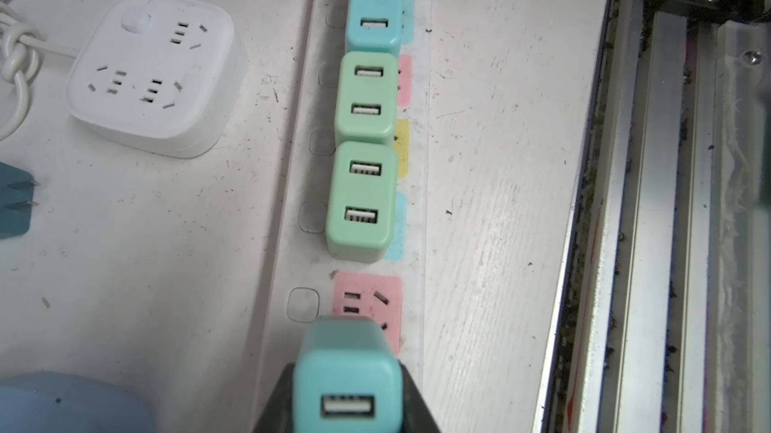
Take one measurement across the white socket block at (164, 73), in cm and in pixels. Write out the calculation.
Actual span ≈ 10.2 cm
Opposite edges: (80, 52), (237, 93)
Span in the image = √((237 - 80)² + (93 - 52)²) = 162 px
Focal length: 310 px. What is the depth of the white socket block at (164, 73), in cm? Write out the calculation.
Distance = focal length · actual span / span in the image = 310 · 10.2 / 162 = 19.5 cm
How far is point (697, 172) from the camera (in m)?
0.19
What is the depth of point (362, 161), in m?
0.12
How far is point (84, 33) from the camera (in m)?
0.24
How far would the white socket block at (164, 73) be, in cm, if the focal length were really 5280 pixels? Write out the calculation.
Distance = focal length · actual span / span in the image = 5280 · 10.2 / 162 = 332.4 cm
